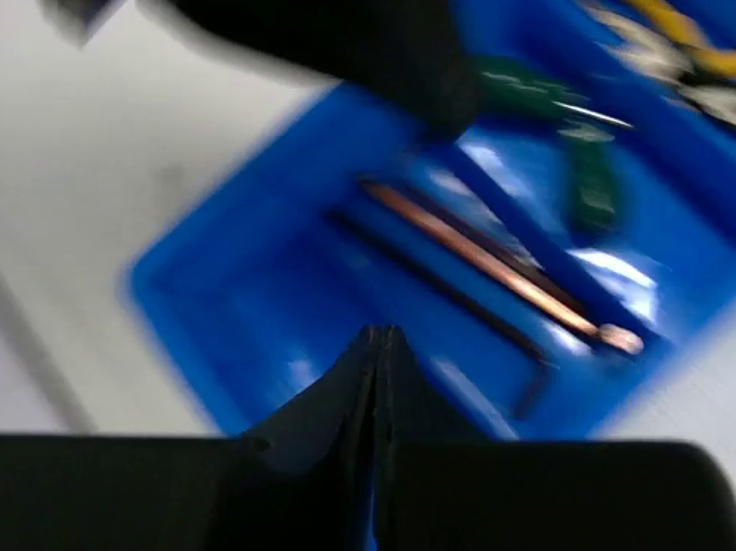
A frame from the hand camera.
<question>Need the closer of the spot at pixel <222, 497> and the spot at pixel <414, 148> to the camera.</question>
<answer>The spot at pixel <222, 497></answer>
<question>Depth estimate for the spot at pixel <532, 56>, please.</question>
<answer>12.7in</answer>
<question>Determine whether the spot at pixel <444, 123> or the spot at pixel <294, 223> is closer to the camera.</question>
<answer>The spot at pixel <444, 123></answer>
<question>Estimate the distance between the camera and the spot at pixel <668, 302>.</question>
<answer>11.6in</answer>
